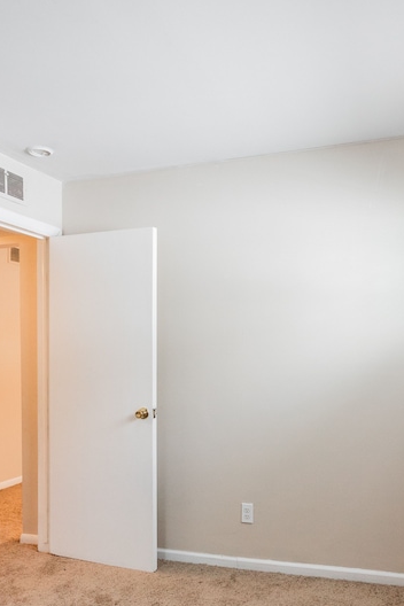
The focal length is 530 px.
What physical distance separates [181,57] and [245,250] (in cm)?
123

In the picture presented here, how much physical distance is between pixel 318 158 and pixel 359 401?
1.39 metres

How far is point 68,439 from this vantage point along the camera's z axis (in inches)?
132

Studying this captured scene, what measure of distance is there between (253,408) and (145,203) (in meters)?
1.46

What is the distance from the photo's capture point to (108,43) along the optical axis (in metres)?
2.08

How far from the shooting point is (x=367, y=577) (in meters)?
2.76

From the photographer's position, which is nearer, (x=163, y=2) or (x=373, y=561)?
(x=163, y=2)

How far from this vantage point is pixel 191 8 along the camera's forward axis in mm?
1878

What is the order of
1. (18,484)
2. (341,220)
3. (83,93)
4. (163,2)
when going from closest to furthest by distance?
(163,2) < (83,93) < (341,220) < (18,484)

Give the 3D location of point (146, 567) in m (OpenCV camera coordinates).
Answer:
(-0.32, 1.56, 3.02)

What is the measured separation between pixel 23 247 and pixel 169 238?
3.38 ft

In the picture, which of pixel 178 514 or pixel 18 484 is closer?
pixel 178 514

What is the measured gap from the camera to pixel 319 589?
2.70 meters

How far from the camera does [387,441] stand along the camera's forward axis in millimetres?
2786

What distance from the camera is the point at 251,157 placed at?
324 centimetres

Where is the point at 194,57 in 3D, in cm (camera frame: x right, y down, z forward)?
(-2, -94, 219)

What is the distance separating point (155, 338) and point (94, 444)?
77cm

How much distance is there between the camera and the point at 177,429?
3.27 meters

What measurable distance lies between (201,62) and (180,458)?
217cm

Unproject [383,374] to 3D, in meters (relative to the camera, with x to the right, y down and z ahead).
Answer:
(1.00, 0.40, 2.82)

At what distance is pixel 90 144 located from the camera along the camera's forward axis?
3070 mm

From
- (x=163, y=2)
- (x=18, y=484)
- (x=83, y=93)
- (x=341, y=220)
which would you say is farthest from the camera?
(x=18, y=484)

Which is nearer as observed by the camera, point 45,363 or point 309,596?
point 309,596
